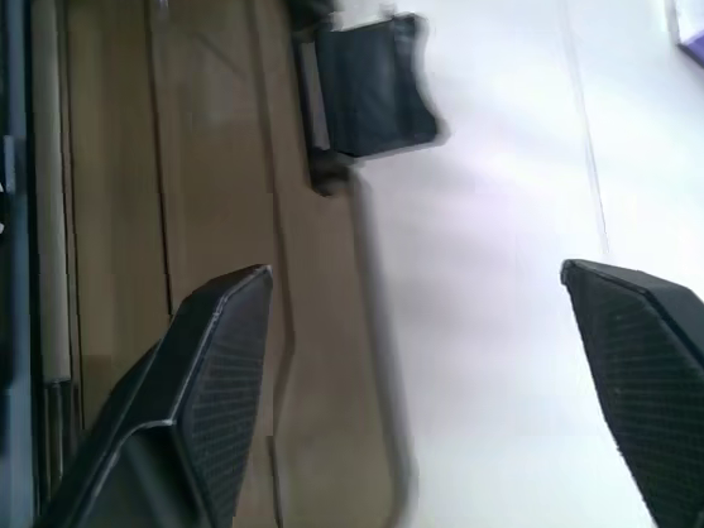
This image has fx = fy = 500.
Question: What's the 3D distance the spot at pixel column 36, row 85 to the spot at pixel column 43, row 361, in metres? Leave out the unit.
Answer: 0.087

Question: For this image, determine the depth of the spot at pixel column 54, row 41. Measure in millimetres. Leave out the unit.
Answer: 161

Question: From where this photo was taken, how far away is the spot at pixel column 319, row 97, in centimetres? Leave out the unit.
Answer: 13.8

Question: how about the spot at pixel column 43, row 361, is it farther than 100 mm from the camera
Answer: Yes

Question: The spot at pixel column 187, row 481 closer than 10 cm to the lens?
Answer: Yes

